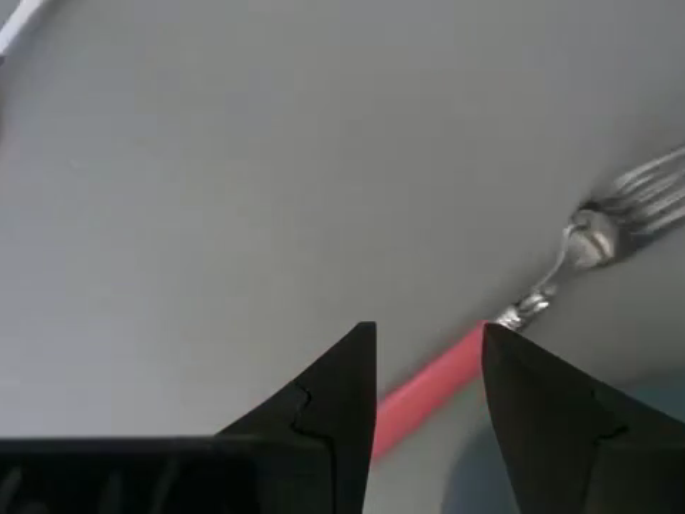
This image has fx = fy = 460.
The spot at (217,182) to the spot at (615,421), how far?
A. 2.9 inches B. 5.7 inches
B
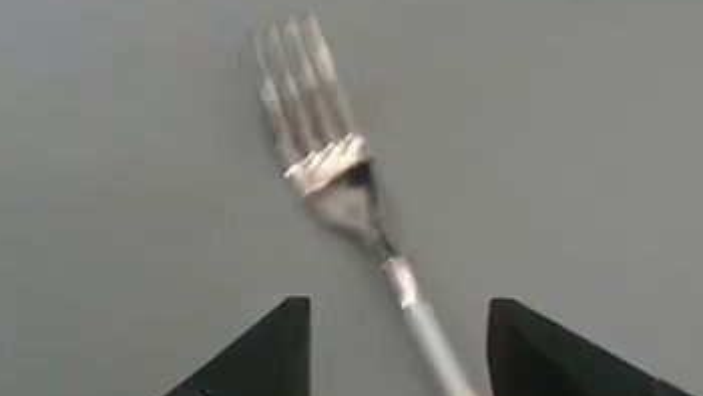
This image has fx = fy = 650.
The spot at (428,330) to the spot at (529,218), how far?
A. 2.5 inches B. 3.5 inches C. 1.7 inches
C
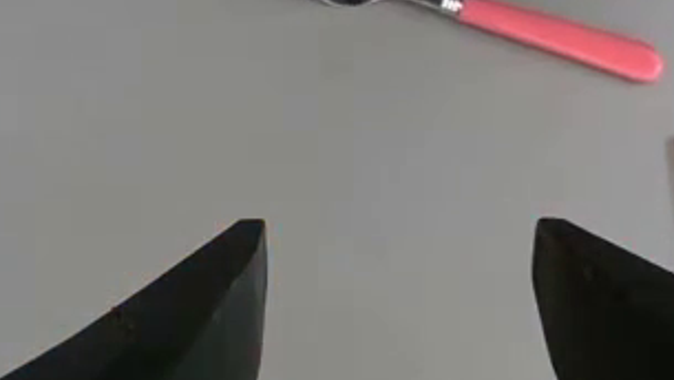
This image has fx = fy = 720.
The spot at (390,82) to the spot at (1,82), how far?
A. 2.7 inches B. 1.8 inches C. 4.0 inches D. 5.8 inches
D
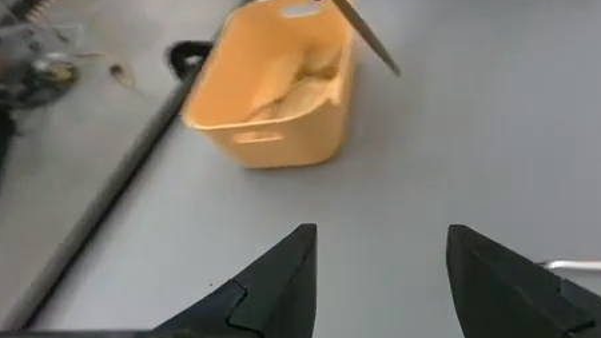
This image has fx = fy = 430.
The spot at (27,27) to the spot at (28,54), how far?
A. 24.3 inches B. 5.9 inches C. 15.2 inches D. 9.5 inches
D
